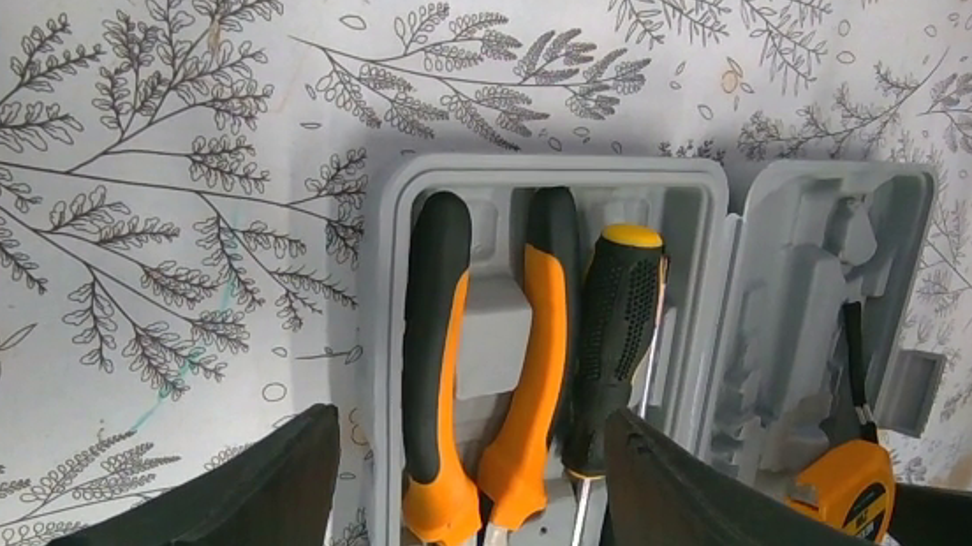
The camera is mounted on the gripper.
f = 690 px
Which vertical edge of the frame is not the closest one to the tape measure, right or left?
left
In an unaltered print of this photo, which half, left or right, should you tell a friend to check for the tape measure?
right
